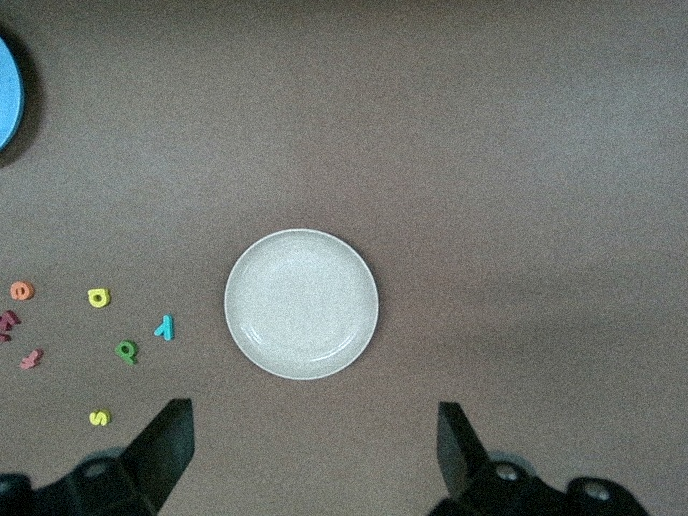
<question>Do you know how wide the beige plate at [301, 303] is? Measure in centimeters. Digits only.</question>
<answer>19.9</answer>
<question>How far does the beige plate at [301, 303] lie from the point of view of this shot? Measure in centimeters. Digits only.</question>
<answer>55.3</answer>
